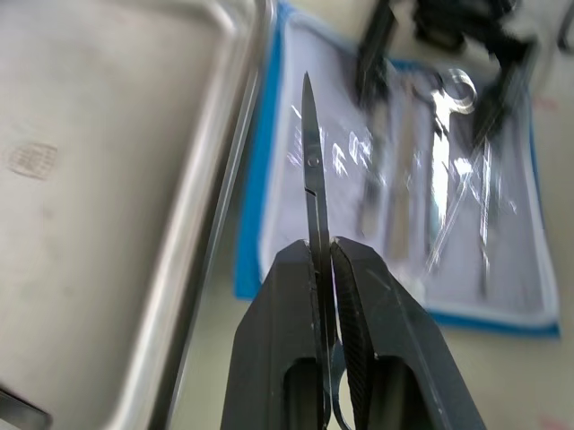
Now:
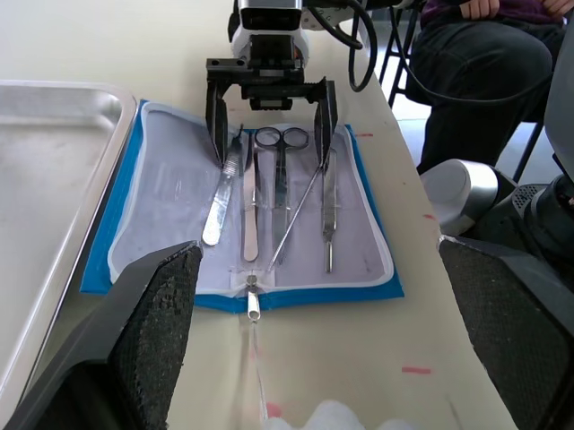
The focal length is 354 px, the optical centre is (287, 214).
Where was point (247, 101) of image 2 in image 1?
[412, 24]
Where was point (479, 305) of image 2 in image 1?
on the gripper
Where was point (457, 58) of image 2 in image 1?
out of view
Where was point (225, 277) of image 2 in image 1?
hidden
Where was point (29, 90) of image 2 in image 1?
out of view
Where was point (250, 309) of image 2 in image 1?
hidden
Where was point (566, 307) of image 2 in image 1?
on the gripper
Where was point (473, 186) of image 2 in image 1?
out of view
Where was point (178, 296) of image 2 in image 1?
on the gripper
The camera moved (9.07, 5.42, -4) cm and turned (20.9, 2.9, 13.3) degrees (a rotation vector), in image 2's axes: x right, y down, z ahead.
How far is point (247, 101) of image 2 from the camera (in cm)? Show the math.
In image 1: (412, 24)
Lens distortion: small
Corrected for the turn = (412, 24) rotated by (-20.9, -2.9, -13.3) degrees = (352, 151)
Parallax in x = 352 − 247 = 105 px
Pixels from centre = 352 − 287 = 65 px
Depth = (focal length × move right − pixels from centre × move ahead) / parallax = (354 × 9.07 − 65 × (-4)) / 105 = (3210.78 − (-260)) / 105 = 3470.78 / 105 = 33.1 cm
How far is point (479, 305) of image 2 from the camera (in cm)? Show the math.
In image 1: it moves with the camera, so can't triangulate
Estimated depth ≈ 8.2 cm
